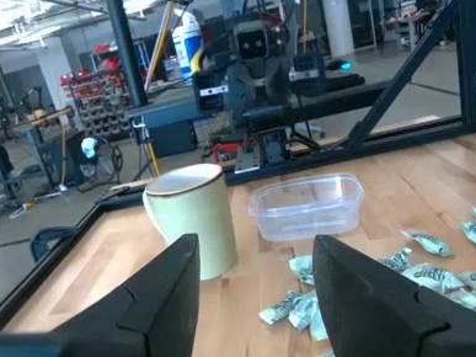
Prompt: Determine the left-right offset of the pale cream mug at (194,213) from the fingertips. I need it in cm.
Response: left by 3.7 cm

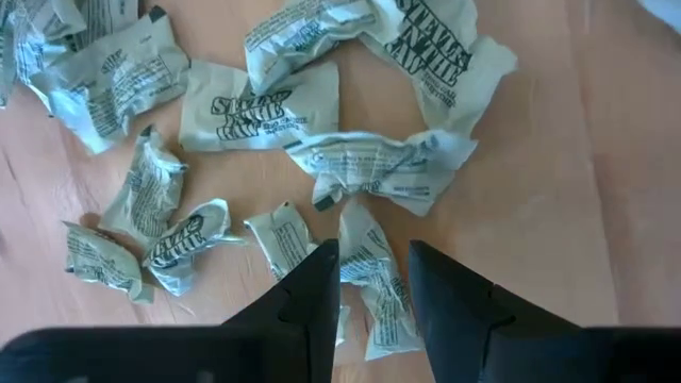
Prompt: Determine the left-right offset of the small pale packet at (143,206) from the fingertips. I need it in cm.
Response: left by 9.1 cm

